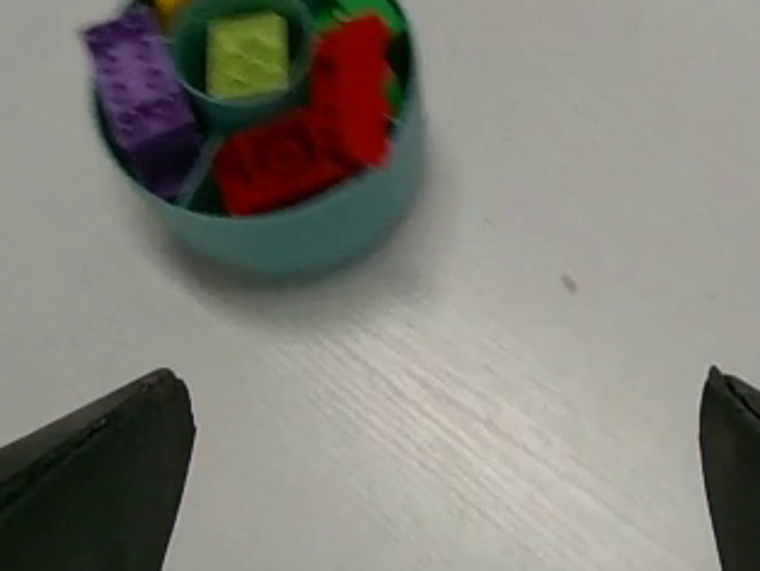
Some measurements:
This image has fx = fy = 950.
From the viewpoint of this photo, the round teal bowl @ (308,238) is 434 millimetres away.
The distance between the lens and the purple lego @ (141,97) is 404 millimetres.
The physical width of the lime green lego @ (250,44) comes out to 34 millimetres.
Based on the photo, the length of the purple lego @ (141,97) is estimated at 79 millimetres.
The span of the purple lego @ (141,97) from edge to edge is 34 millimetres.
